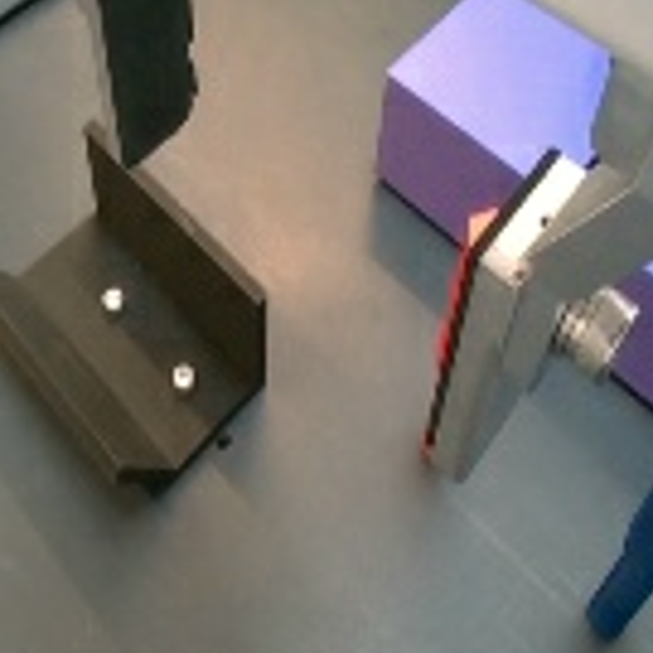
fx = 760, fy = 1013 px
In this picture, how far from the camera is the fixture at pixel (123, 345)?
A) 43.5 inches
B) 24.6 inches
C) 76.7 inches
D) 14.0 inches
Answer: D
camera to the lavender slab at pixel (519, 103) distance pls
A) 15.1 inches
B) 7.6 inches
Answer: A
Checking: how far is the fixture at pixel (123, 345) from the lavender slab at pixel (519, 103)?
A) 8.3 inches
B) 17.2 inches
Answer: A
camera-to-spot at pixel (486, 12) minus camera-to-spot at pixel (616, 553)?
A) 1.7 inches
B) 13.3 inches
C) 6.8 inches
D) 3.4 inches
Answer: D
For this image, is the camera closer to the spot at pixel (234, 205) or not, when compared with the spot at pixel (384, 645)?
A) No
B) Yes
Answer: A
